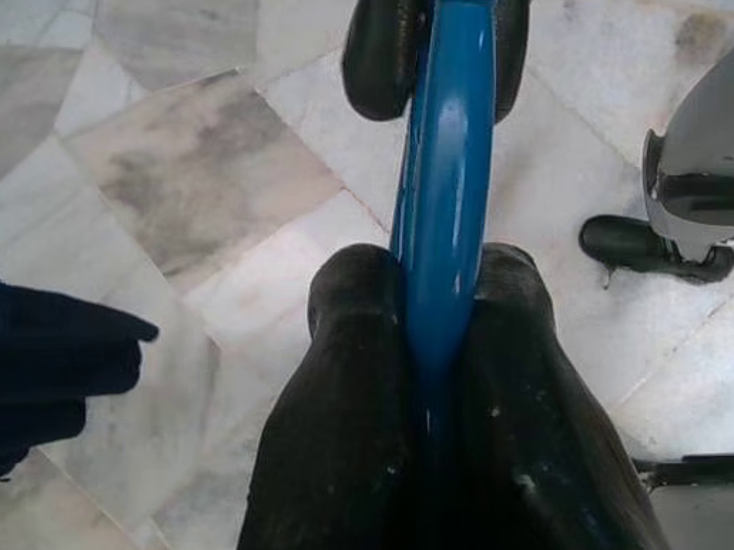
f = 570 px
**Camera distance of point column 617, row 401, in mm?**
712 mm

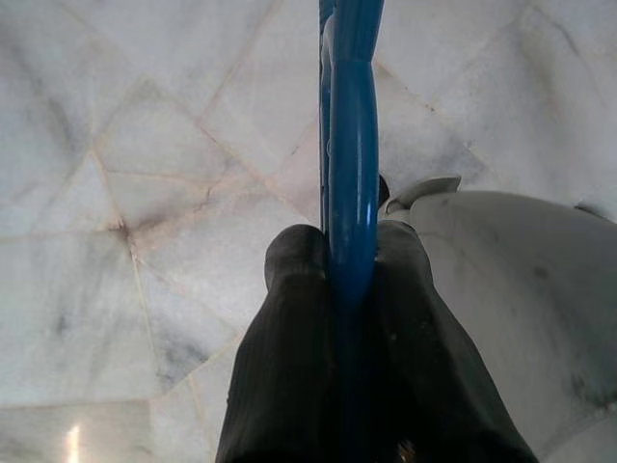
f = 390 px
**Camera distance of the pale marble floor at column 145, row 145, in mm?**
600 mm

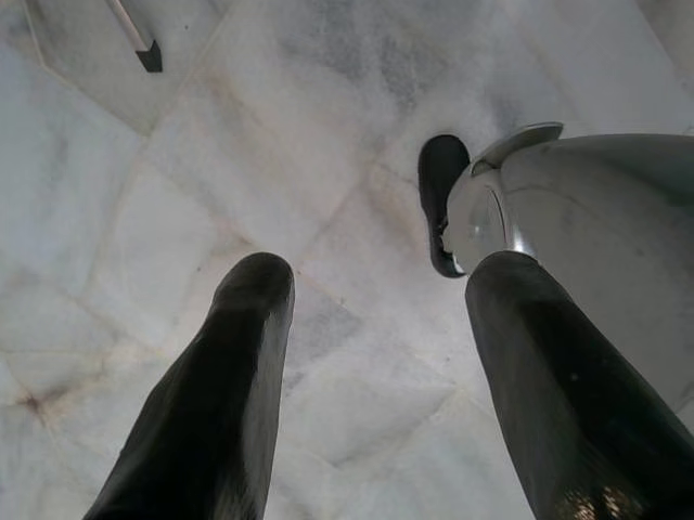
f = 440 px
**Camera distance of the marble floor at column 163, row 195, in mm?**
607 mm

